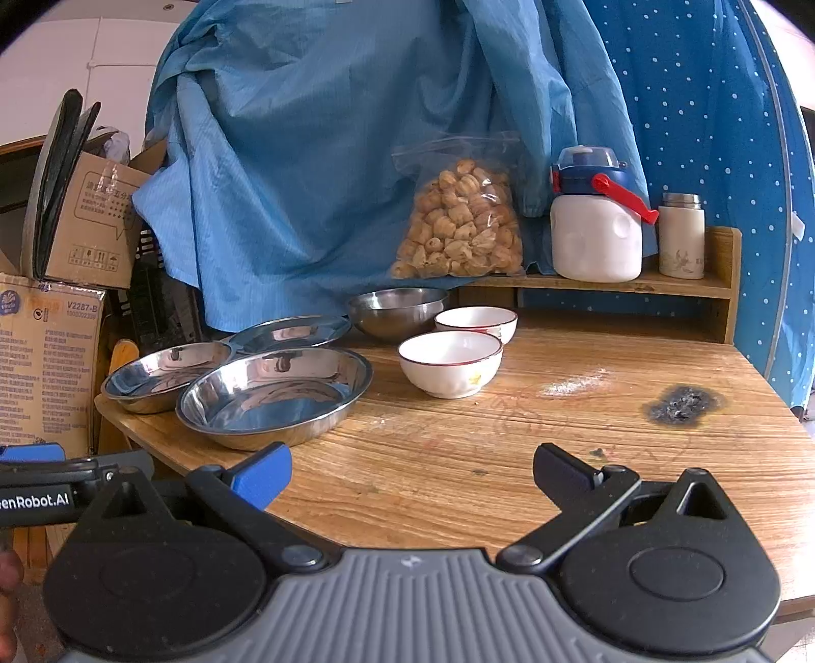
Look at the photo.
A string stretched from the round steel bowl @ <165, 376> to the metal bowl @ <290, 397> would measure 19 centimeters.
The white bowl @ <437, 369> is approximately 8 centimeters in width.
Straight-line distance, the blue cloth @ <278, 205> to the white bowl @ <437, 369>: 45 centimeters.
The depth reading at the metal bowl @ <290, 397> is 31 centimeters.
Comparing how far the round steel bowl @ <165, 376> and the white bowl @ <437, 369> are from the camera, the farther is the round steel bowl.
